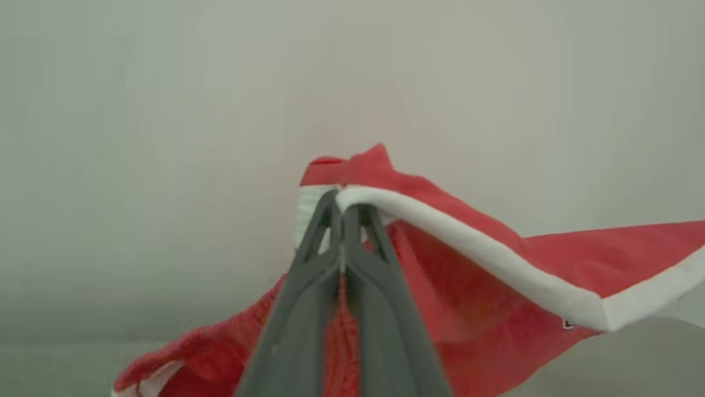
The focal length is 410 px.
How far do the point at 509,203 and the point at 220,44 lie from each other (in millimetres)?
322

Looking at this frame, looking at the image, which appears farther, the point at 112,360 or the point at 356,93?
the point at 356,93

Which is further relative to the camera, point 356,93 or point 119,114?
point 356,93

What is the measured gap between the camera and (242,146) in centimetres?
28.1

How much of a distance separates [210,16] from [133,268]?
7.96 inches

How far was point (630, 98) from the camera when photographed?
0.394 meters

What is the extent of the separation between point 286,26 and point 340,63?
0.150ft

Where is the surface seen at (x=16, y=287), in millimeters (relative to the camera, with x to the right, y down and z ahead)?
(-245, 65, 282)

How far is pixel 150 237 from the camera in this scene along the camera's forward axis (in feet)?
0.978

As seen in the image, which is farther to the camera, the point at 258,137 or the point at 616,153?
the point at 616,153

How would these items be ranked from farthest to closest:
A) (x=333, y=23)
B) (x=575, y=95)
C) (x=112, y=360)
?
(x=575, y=95) > (x=333, y=23) > (x=112, y=360)

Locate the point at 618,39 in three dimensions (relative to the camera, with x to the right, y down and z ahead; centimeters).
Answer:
(23.3, -13.8, 34.4)

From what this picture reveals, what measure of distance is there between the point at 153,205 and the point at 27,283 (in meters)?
0.111

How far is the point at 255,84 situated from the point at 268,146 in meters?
0.048

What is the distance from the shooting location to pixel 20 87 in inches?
8.29

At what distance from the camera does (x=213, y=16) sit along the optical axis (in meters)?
0.225

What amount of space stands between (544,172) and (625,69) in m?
0.119

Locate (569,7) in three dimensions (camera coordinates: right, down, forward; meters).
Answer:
(0.170, -0.150, 0.307)

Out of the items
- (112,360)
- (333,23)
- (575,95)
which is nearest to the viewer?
(112,360)

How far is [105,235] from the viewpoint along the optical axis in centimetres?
28.4

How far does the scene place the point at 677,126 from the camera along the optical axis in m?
0.453

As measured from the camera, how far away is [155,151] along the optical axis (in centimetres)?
26.0

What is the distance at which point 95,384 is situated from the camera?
18.7cm
